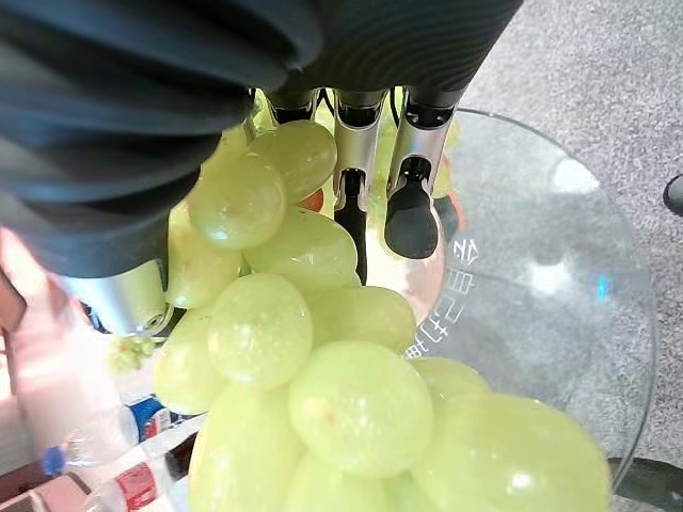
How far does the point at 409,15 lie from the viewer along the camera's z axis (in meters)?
0.061

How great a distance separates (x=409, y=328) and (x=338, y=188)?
0.214ft

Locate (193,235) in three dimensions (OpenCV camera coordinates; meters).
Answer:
(-0.033, -0.010, 0.081)

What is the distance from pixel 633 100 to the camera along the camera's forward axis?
0.518 metres

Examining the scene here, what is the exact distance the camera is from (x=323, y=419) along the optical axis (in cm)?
6.8

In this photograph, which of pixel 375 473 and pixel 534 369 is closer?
pixel 375 473

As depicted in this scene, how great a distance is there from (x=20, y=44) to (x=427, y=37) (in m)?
0.067

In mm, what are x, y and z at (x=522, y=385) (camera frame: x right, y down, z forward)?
(183, 105, 320)

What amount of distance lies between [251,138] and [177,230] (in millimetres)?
34

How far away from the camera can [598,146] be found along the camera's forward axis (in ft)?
1.806

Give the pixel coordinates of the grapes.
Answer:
(319, 351)

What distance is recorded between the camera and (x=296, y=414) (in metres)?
0.073

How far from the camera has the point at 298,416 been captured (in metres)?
0.073

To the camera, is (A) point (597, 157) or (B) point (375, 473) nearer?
(B) point (375, 473)

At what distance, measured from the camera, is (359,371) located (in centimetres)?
7.0

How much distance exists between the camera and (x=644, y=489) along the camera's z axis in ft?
1.744

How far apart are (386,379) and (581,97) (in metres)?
0.708

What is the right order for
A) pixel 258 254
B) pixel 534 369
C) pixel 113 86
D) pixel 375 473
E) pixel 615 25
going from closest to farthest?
pixel 113 86
pixel 375 473
pixel 258 254
pixel 534 369
pixel 615 25
